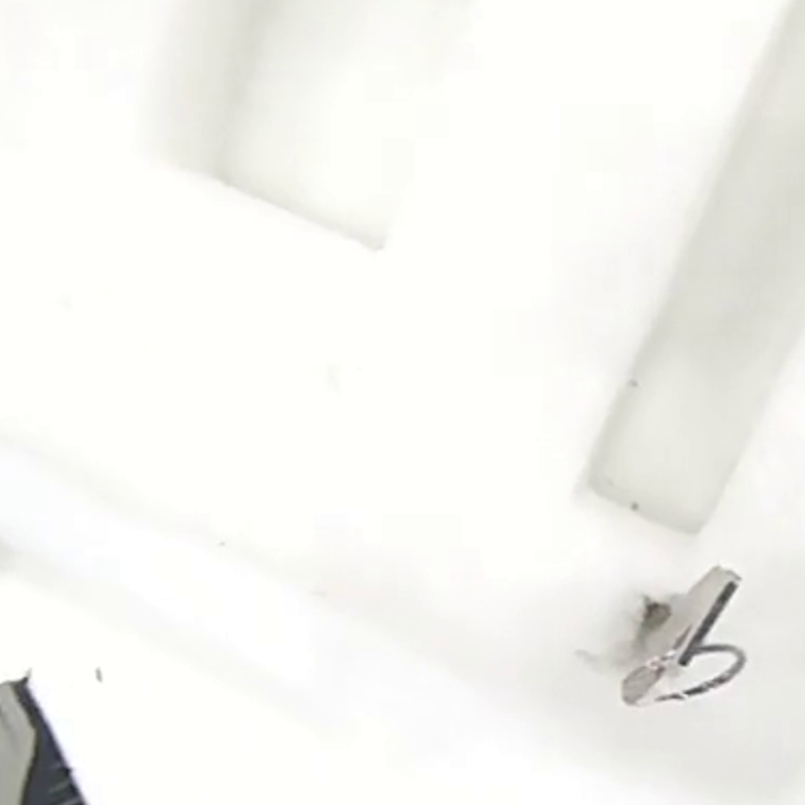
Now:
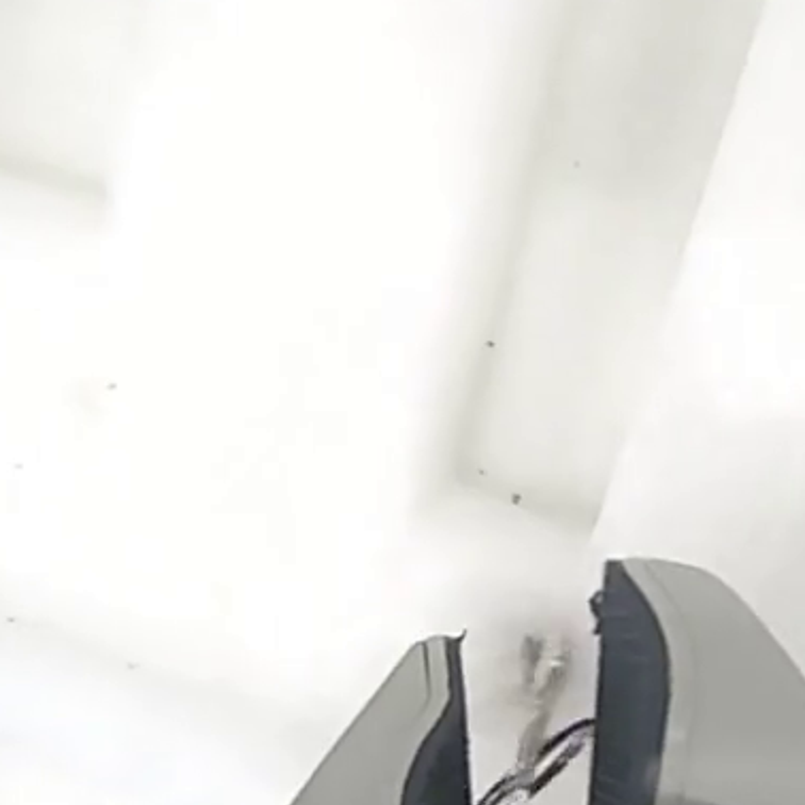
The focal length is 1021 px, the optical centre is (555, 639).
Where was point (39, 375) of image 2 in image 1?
[292, 355]
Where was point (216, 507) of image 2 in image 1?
[413, 472]
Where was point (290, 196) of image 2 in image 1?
[521, 248]
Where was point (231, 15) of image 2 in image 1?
[503, 117]
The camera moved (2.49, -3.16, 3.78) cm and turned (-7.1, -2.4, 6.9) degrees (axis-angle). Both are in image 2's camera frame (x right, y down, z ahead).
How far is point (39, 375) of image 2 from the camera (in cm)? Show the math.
Match in image 1: (292, 355)
Lens distortion: small
Without the rotation = (292, 355) rotated by (7.1, 2.4, -6.9) degrees = (286, 250)
Disparity in x = 286 - 39 = 247 px
Pixels from centre = 286 - 555 = -269 px
Depth = (focal length · move right - pixels from centre · move ahead) / disparity = (1021 · 2.49 - (-269) · 3.78) / 247 = (2542.29 - (-1016.82)) / 247 = 3559.11 / 247 = 14.4 cm
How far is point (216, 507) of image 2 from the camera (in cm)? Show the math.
Match in image 1: (413, 472)
Lens distortion: small
Without the rotation = (413, 472) rotated by (7.1, 2.4, -6.9) degrees = (426, 357)
Disparity in x = 426 - 216 = 210 px
Pixels from centre = 426 - 555 = -129 px
Depth = (focal length · move right - pixels from centre · move ahead) / disparity = (1021 · 2.49 - (-129) · 3.78) / 210 = (2542.29 - (-487.62)) / 210 = 3029.91 / 210 = 14.4 cm
